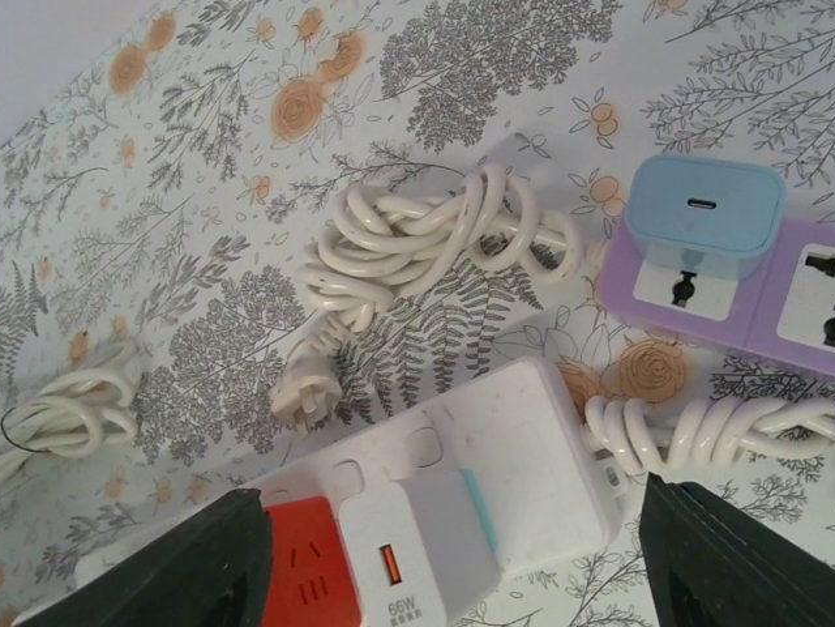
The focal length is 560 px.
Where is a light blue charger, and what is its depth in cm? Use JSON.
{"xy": [705, 205], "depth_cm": 16.4}
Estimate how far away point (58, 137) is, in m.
0.443
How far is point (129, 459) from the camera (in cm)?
35.7
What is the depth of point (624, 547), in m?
0.228
